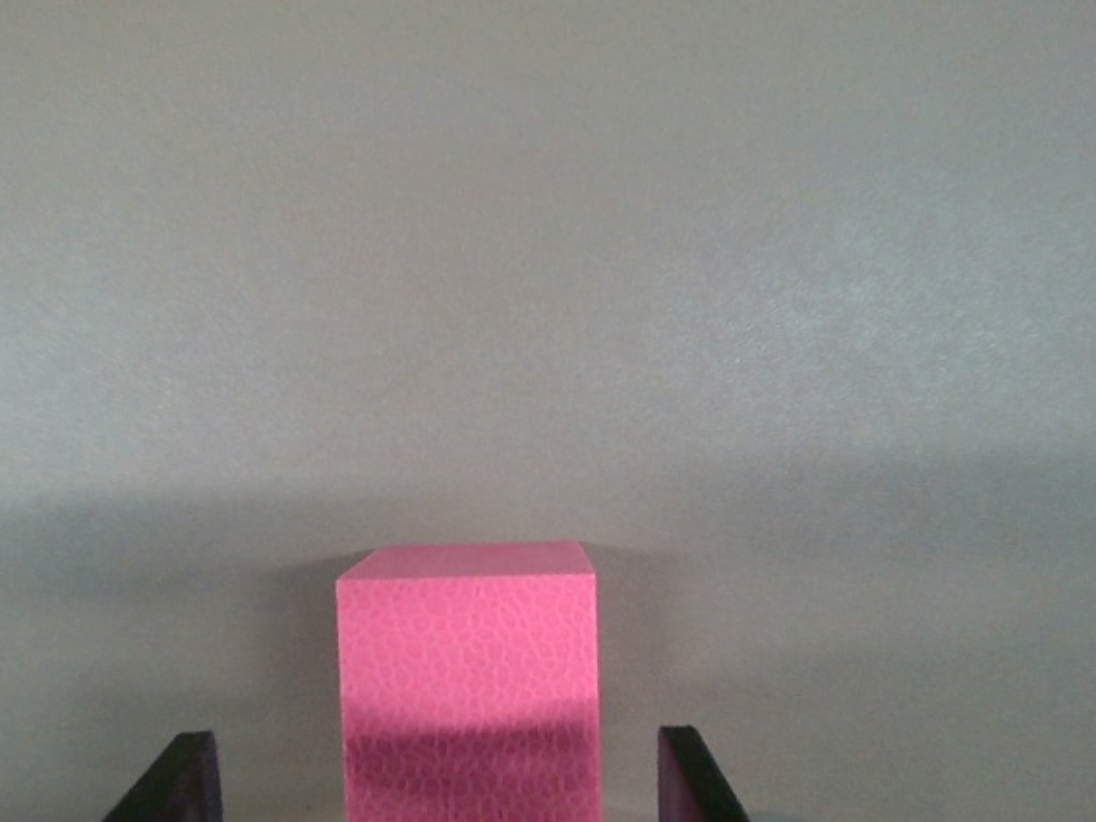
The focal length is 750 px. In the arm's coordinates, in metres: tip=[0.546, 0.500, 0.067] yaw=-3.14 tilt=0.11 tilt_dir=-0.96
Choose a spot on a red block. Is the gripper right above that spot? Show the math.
Red block: pixel (468, 677)
Going straight down, the gripper lands at: (442, 730)
Offset right in the picture: about 0.006 m
Offset up in the picture: about 0.012 m
Picture right, in the arm's axes = (cos(yaw), sin(yaw)) = (cos(-3.14), sin(-3.14)) = (-1.000, -0.002)
Picture up, in the arm's axes = (-sin(yaw), cos(yaw)) = (0.002, -1.000)
Move = offset right * picture right + offset up * picture up = 0.006 * (-1.000, -0.002) + 0.012 * (0.002, -1.000) = (-0.006, -0.012) m
Goal = tip + move = (0.546, 0.500) + (-0.006, -0.012) = (0.540, 0.488) m
Length of the move = sqrt((-0.006)^2 + (-0.012)^2) = 0.013 m
Lined up (within 0.02 m)? 0.013 < 0.02, so yes
